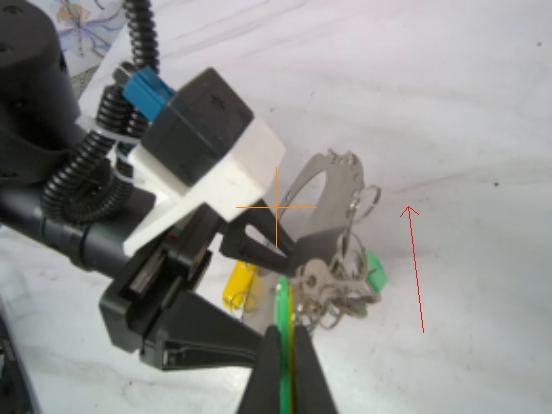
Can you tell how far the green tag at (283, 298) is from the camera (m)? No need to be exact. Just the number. 0.10
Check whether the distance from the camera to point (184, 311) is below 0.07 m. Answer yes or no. no
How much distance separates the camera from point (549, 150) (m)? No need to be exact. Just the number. 0.18
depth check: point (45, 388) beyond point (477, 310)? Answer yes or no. yes
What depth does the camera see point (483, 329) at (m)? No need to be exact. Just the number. 0.18
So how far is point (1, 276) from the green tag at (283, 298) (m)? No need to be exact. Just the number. 0.63
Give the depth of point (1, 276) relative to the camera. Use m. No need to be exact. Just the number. 0.50
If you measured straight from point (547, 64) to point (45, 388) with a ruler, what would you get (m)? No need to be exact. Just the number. 0.60
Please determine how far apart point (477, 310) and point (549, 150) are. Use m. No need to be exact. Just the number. 0.12
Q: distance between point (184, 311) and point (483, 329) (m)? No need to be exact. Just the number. 0.18
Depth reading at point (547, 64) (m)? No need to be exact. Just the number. 0.20
